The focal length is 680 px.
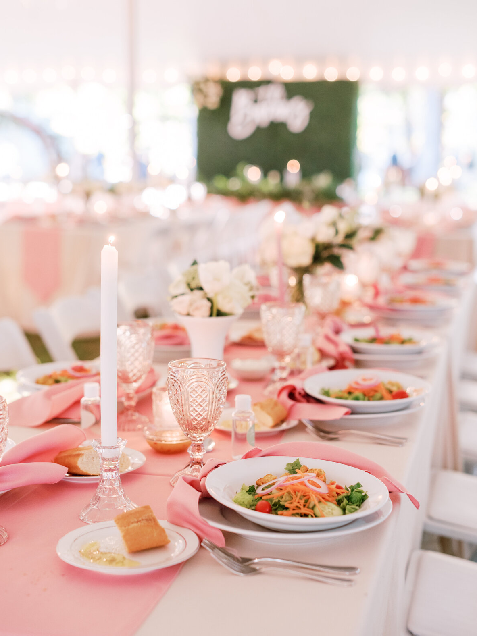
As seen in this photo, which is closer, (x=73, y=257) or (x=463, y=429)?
(x=463, y=429)

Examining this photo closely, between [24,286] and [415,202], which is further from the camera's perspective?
[415,202]

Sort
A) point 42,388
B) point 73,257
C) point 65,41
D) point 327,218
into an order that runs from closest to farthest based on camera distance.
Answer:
point 42,388 → point 327,218 → point 73,257 → point 65,41

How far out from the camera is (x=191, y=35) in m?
10.6

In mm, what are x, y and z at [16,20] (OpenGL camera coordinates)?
(-3099, 4148, -9537)

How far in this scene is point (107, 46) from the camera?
11343 mm

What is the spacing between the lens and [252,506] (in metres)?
0.82

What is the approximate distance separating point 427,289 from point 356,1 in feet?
21.9

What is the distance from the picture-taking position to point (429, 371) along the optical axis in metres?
1.72

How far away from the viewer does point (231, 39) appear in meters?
11.0

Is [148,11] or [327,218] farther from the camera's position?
[148,11]

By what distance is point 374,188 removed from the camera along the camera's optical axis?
13.1 meters

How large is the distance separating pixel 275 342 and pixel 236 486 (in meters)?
0.65

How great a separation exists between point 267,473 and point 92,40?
1119cm

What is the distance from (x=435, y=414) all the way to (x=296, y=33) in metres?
9.81

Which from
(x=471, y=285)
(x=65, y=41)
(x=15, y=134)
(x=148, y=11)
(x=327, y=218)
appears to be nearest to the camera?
(x=327, y=218)

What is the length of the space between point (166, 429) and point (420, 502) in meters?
0.70

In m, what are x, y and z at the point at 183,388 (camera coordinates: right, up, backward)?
(-0.08, -0.10, -0.93)

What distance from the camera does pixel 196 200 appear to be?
8.75 m

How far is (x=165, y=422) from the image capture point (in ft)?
3.97

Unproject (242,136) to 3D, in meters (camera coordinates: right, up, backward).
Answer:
(0.08, 3.40, -12.82)

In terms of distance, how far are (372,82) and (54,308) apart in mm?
11409

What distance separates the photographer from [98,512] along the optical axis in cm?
86
